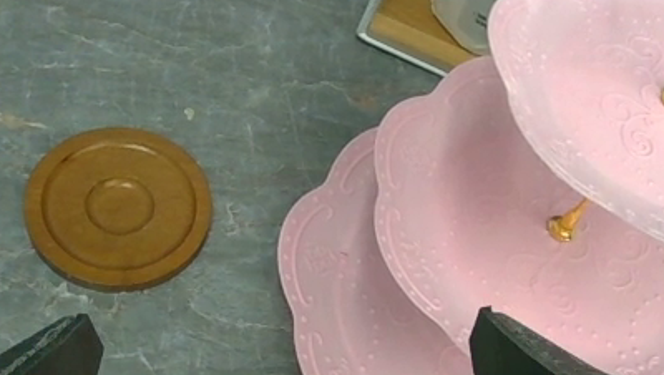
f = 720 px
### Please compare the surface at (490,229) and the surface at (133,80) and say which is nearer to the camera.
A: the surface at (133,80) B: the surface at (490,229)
B

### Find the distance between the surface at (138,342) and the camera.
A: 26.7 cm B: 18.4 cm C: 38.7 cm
C

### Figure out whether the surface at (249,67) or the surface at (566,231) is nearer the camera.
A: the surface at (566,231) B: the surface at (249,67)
A

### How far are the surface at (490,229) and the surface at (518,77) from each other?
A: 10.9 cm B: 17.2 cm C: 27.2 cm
A

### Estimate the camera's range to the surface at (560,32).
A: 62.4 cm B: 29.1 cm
B

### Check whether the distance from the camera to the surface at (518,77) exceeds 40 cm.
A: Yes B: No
B

